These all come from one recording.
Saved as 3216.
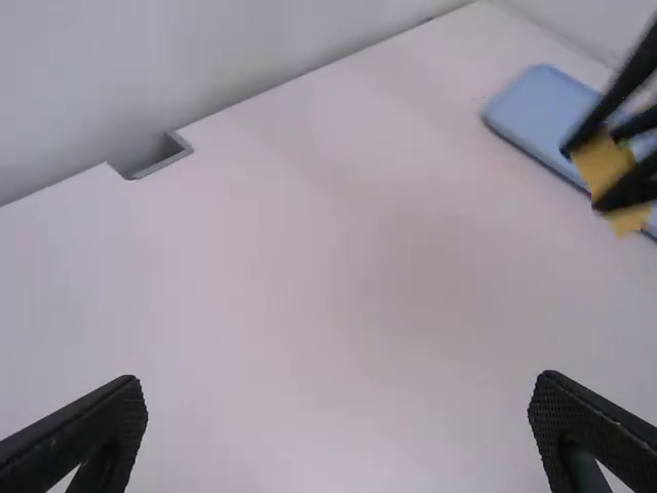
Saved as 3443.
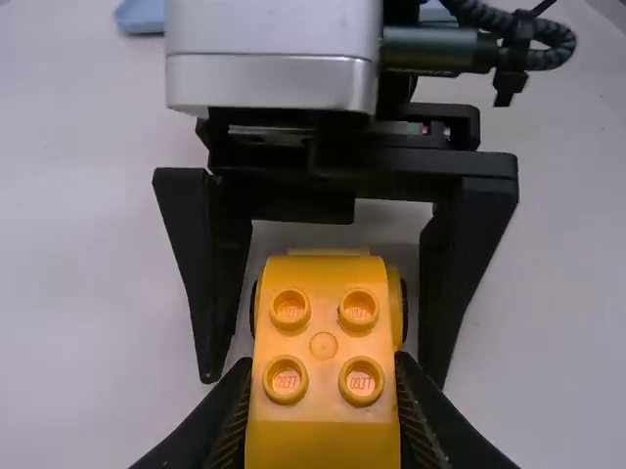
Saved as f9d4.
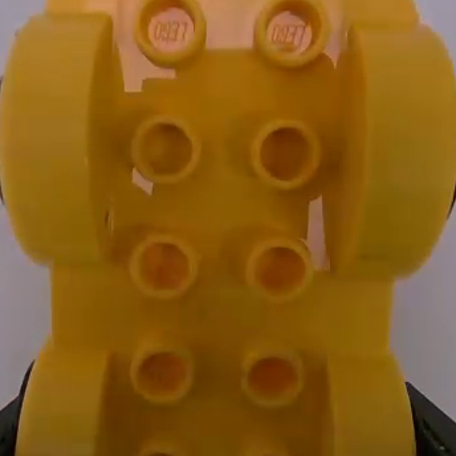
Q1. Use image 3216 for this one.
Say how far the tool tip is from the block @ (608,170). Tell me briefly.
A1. Around 17.9 cm to the block @ (608,170).

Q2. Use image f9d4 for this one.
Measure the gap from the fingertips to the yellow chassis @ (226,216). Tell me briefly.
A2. That's about 4.2 cm.

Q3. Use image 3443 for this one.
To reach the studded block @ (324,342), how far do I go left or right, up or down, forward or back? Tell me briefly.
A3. 0.0 cm right, 1.3 cm up and 0.2 cm back, relative to the hand.

